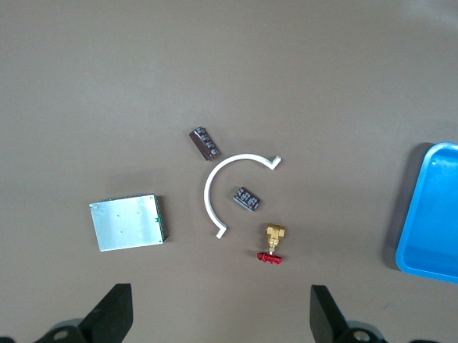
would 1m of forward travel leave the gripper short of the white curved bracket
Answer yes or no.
no

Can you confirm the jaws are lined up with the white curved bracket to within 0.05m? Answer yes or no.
no

